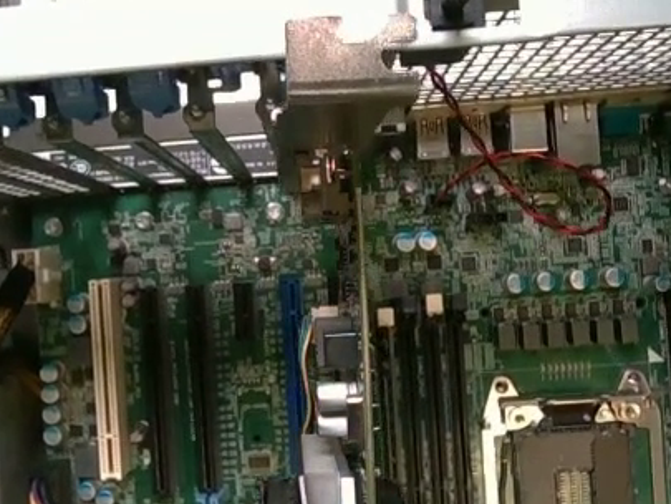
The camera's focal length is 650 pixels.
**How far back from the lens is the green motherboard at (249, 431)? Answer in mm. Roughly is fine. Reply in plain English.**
I'd estimate 285mm.

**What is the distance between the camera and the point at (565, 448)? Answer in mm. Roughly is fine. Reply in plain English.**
Approximately 286mm.

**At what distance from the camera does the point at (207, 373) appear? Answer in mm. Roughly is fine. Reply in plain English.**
Close to 282mm.

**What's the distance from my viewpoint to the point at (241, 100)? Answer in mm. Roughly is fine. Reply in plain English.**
180mm.

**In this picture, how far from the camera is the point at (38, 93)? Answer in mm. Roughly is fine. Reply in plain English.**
That's 173mm.

